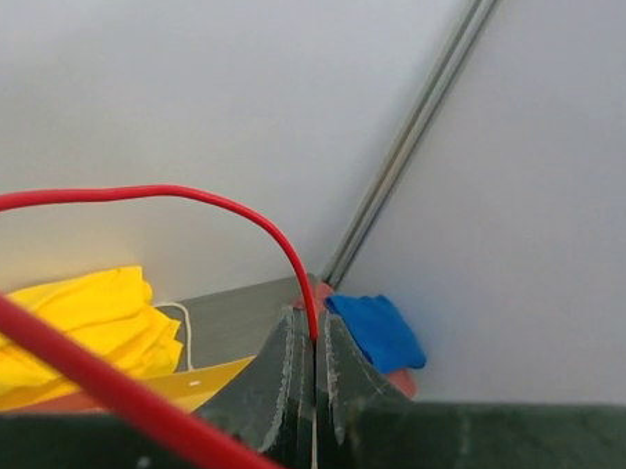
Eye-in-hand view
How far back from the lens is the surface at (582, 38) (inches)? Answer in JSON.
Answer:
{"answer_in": 25.8}
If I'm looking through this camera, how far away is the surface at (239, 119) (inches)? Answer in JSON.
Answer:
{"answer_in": 26.5}
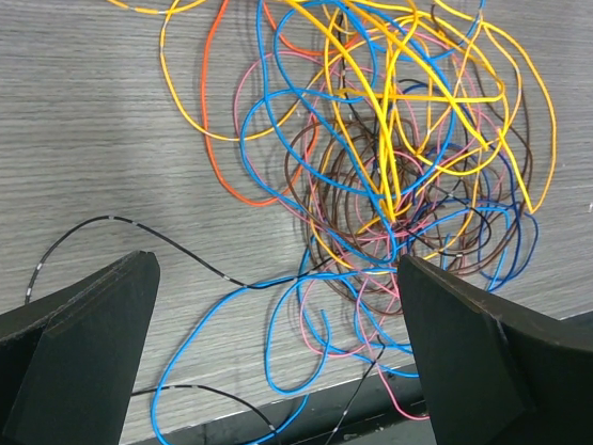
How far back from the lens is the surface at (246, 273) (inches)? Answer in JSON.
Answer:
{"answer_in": 9.4}
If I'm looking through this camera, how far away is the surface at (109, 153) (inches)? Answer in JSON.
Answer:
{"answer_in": 7.9}
